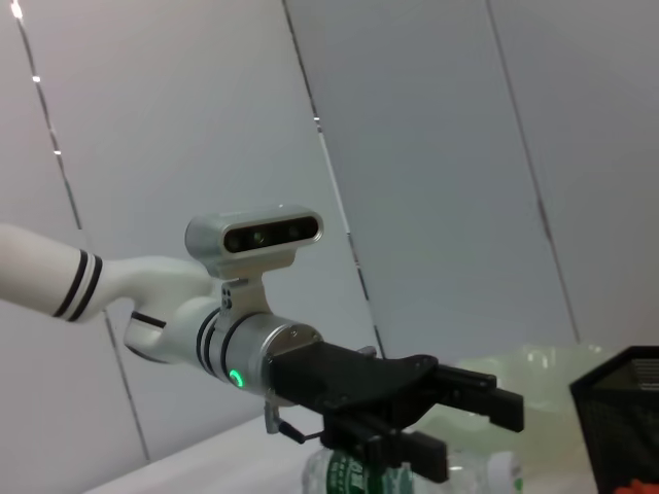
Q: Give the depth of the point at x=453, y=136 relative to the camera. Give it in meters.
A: 0.794m
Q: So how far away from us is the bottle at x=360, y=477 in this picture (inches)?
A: 19.4in
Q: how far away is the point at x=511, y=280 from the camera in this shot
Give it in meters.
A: 0.774m
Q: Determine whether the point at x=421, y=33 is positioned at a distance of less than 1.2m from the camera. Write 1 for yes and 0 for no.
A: 1
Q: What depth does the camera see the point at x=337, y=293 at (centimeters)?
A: 102.8cm
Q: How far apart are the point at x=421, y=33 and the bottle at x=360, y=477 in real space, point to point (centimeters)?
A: 55.4cm
